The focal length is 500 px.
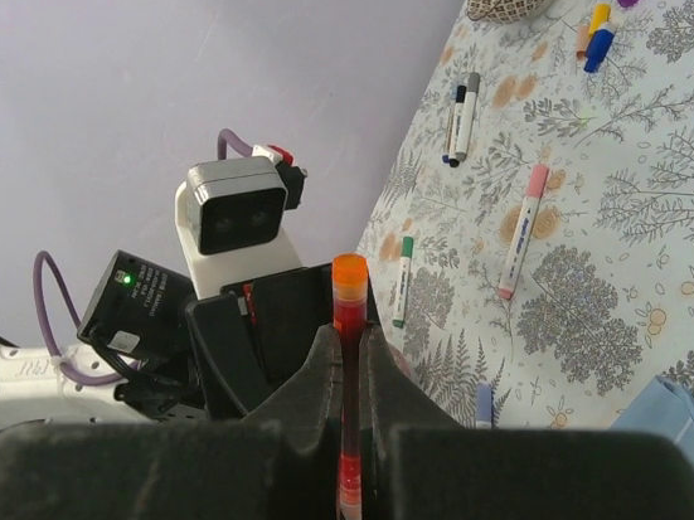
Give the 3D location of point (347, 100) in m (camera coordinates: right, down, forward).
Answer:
(0.000, -0.253, 0.790)

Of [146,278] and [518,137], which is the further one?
[518,137]

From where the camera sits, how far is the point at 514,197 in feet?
1.543

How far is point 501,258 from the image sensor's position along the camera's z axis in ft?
1.505

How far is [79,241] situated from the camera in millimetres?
774

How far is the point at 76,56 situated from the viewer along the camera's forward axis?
27.44 inches

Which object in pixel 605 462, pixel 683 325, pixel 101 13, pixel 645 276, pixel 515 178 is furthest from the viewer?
pixel 101 13

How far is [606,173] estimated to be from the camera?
1.217ft

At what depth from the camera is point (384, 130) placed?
816mm

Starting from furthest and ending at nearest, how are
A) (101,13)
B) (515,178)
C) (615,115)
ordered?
(101,13) → (515,178) → (615,115)

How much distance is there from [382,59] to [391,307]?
1.314 feet

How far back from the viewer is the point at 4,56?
2.223 feet

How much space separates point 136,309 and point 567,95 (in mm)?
400

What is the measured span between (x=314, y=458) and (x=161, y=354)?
281mm

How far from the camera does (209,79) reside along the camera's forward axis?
74.3 centimetres

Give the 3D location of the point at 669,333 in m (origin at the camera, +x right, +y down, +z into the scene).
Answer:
(0.190, 0.043, 0.284)

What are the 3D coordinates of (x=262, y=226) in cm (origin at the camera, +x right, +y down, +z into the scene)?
(-4.1, -1.7, 24.5)

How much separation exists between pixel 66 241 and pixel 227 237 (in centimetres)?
64.8

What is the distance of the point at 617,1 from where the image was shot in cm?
42.1

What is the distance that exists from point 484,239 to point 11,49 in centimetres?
66.9

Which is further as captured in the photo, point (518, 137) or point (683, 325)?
point (518, 137)

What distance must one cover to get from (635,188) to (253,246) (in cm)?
26.7

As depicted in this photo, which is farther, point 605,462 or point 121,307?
point 121,307
